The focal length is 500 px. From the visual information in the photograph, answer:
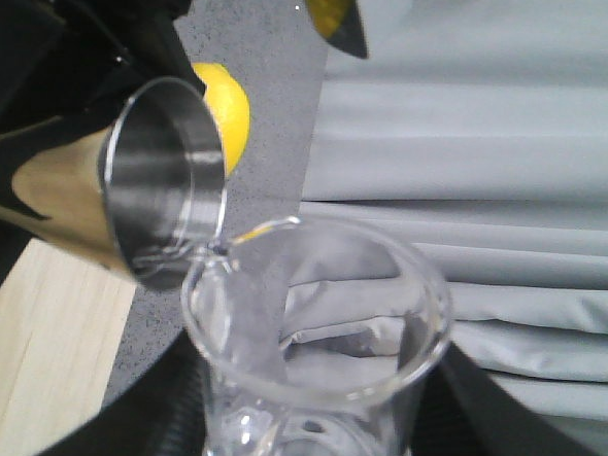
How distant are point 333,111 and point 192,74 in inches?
21.90

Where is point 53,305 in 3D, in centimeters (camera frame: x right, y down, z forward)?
(-13.0, 4.0, 26.7)

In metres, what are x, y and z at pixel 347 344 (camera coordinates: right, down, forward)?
(0.011, 0.029, 0.126)

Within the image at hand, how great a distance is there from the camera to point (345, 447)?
0.10 metres

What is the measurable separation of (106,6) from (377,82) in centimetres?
64.2

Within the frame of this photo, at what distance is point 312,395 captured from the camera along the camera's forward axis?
7.4 cm

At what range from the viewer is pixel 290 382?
0.13 m

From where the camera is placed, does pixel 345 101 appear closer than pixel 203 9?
No

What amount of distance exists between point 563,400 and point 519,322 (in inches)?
3.33

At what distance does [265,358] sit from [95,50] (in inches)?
3.76

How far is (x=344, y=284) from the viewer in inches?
4.59

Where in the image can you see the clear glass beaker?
(316,334)

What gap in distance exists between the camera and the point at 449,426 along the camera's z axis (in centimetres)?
8.3

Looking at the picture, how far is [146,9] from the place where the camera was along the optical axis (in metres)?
0.14

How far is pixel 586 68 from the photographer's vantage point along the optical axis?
656mm

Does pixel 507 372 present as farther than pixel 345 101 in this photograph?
No

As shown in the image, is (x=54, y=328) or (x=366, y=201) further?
(x=366, y=201)

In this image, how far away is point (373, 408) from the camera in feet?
0.27
